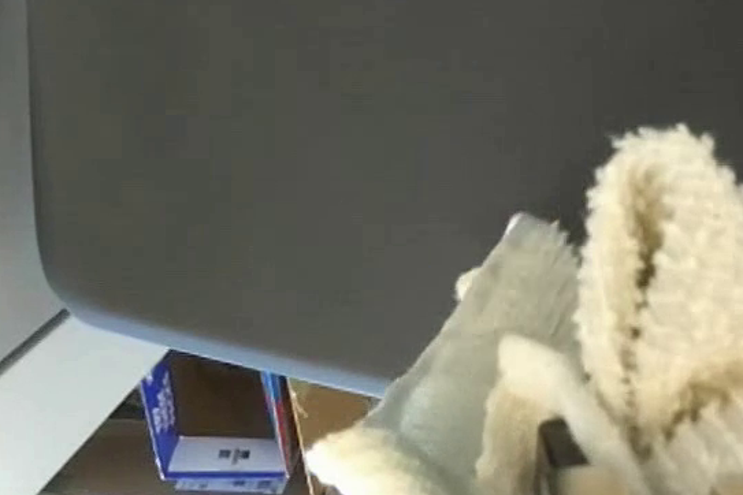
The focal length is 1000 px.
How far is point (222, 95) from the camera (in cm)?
51.8
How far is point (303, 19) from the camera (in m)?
0.490
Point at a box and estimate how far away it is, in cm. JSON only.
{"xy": [212, 401], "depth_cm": 134.9}
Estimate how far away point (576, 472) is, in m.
0.131
